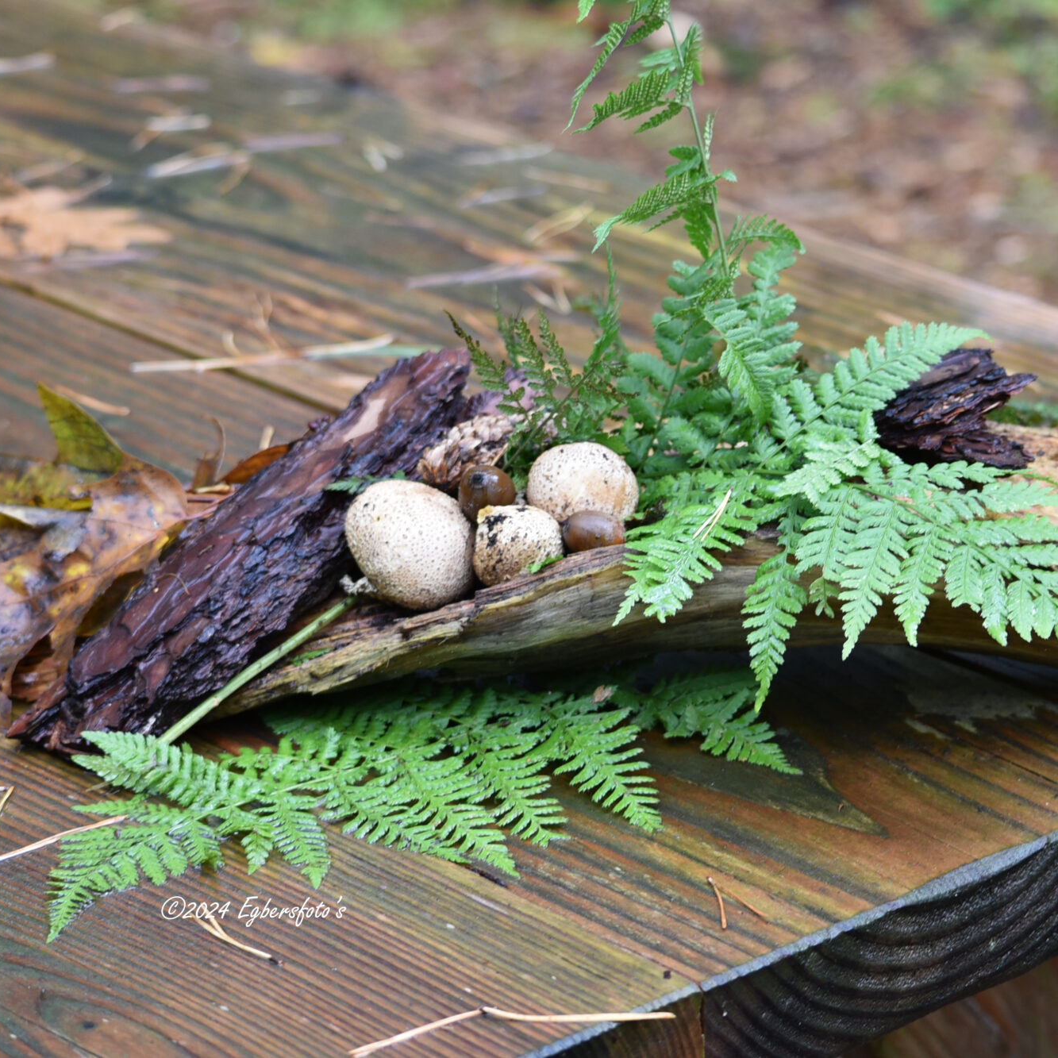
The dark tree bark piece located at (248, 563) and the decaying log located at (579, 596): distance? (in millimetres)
124

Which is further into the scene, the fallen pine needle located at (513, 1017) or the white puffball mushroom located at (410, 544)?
white puffball mushroom

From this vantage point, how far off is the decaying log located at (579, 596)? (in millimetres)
725

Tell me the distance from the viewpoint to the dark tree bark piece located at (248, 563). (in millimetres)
763

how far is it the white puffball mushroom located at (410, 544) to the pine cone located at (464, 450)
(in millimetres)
54

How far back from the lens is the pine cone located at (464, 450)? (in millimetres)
778

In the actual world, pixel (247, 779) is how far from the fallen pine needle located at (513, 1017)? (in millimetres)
146

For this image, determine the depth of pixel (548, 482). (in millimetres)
753

